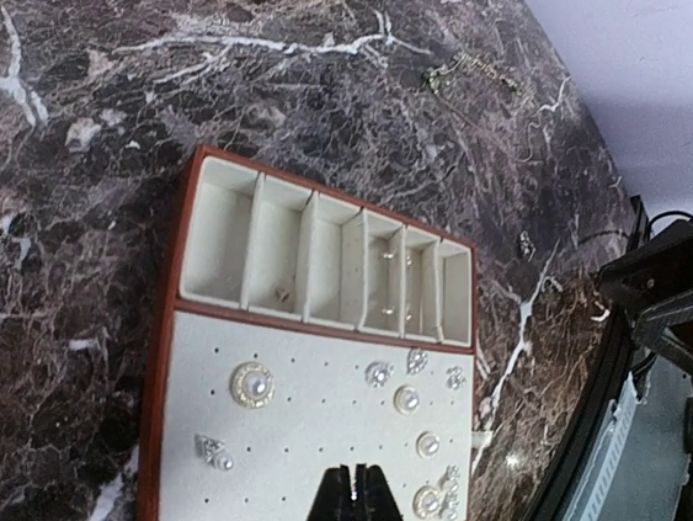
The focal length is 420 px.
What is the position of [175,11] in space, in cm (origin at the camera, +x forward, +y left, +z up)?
(17.6, 8.6, 12.5)

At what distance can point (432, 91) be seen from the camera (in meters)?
0.28

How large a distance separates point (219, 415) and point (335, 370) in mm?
49

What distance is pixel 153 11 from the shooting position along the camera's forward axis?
0.17 metres

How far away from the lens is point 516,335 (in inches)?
10.83

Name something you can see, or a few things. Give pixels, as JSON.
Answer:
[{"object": "thin chain", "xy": [483, 72]}]

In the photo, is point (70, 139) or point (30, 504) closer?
point (30, 504)

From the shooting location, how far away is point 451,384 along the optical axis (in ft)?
0.63

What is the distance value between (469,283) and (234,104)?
15.0cm

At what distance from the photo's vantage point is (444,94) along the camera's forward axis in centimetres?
29.2

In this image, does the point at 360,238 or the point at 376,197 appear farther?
the point at 376,197

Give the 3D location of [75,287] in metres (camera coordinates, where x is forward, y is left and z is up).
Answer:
(0.130, 0.097, -0.010)

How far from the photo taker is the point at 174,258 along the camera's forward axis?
0.435 feet

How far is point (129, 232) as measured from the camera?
147mm

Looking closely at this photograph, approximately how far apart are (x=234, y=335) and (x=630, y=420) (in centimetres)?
46.4

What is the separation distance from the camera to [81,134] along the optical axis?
0.462ft

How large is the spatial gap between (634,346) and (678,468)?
364 mm
